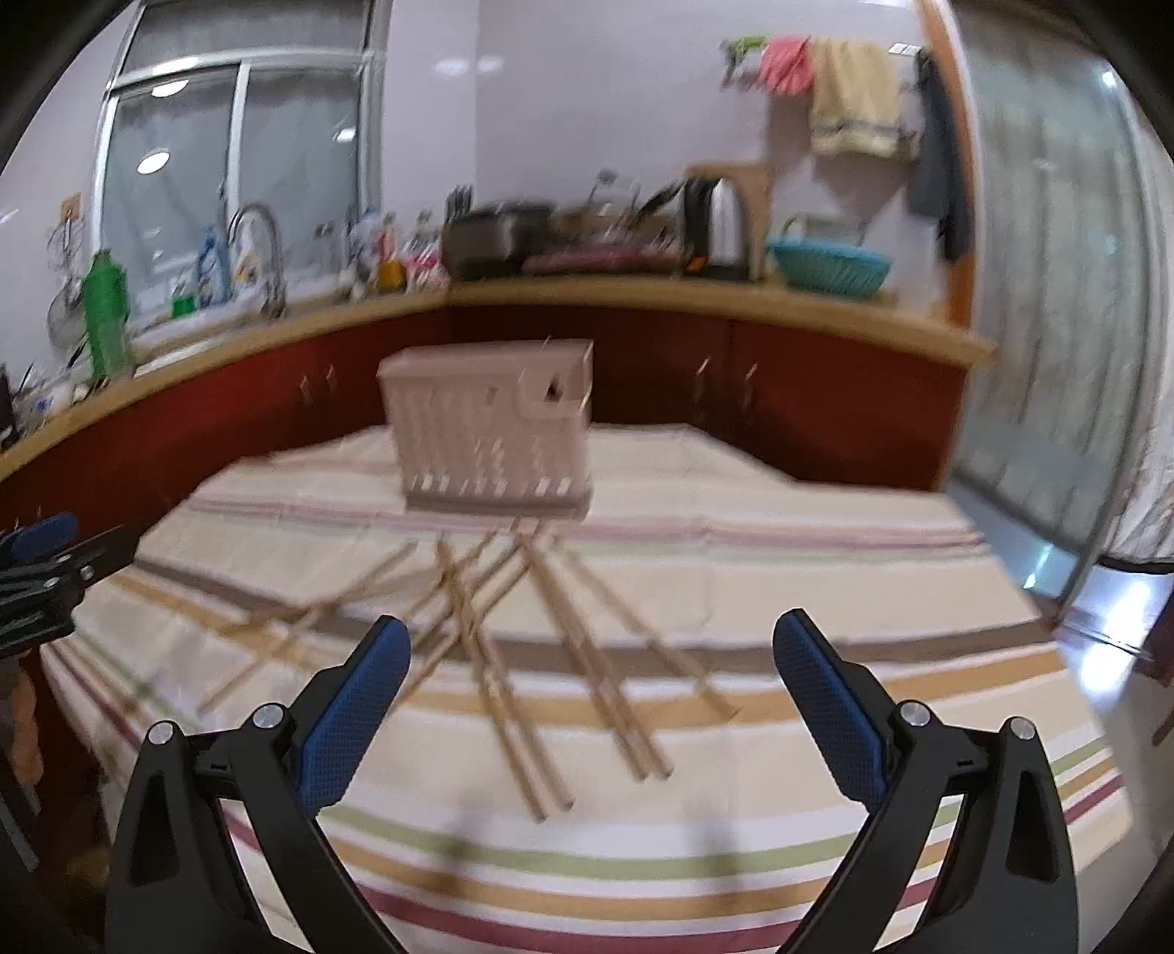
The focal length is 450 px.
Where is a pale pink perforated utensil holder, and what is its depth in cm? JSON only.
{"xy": [486, 422], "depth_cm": 36.9}
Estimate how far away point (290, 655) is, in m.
0.26
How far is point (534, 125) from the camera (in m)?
1.23
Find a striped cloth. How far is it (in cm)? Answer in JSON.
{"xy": [715, 856], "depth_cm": 15.4}
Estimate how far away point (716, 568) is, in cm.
34.4
